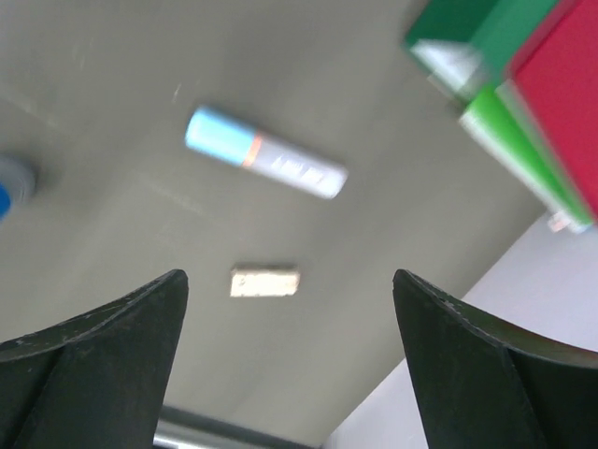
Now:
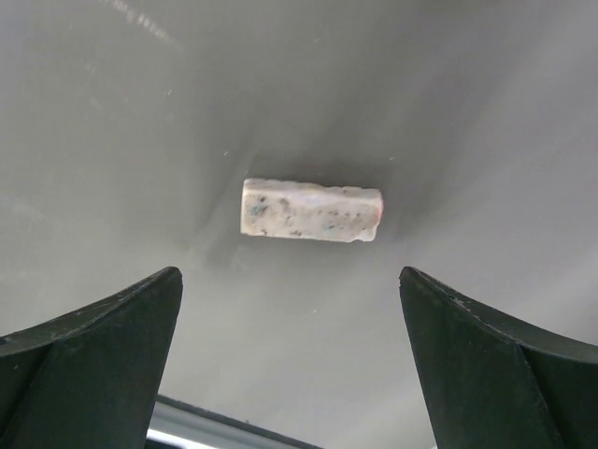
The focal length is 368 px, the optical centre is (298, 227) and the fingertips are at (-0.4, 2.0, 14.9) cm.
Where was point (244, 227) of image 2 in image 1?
[232, 293]
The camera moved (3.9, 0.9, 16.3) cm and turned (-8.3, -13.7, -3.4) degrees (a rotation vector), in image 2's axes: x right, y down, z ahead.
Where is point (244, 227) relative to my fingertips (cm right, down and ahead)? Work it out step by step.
Same point in image 1: (232, 293)
Lens distortion: small
Corrected for the turn = (232, 293) rotated by (8.3, 13.7, 3.4) degrees = (319, 237)
Shift in x = 319 − 244 = 75 px
Pixels from centre = 319 − 298 = 21 px
Depth = (focal length × move right − pixels from centre × move ahead) / shift = (368 × 3.9 − 21 × 16.3) / 75 = (1435.2 − 342.3) / 75 = 1092.9 / 75 = 14.6 cm
Right of the camera = (x − centre x) × depth / focal length = (244 − 298) × 14.6 / 368 = -2.1 cm
Down from the camera = (y − centre y) × depth / focal length = (227 − 227) × 14.6 / 368 = 0.0 cm
Offset = (right, down, depth) − fingertips = (-2.1, 0.0, 14.6) − (-0.4, 2.0, 14.9) = (-1.7, -2.0, -0.3) cm
Between the fingers? maybe
